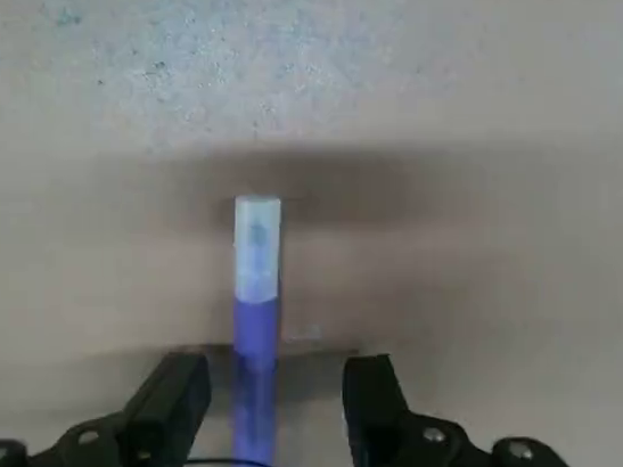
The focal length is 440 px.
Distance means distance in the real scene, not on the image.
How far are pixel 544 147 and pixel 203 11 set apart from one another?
0.412 feet

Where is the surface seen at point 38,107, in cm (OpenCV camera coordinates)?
(-9.3, -4.3, 14.8)

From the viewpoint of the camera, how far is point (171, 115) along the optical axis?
5.88 inches

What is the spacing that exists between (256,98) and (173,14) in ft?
0.123

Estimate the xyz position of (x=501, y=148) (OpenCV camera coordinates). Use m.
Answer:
(0.067, -0.030, 0.155)

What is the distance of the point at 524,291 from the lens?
0.548ft

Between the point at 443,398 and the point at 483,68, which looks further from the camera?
the point at 443,398

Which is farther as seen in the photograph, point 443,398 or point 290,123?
point 443,398

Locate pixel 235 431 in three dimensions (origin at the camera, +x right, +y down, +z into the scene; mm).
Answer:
(-30, 77, 172)

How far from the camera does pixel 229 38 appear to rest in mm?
144

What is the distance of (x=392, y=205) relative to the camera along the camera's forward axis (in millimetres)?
158

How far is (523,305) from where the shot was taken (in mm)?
168

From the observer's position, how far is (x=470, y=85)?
0.491 feet

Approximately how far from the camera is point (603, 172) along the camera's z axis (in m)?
0.158

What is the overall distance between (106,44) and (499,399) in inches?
7.72

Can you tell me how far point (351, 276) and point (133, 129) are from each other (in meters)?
0.093

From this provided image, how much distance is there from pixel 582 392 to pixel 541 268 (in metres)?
0.058

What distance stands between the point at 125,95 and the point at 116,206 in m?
0.039

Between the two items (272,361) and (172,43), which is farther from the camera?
(272,361)

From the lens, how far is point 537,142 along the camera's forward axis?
155mm

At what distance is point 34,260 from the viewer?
0.160 meters
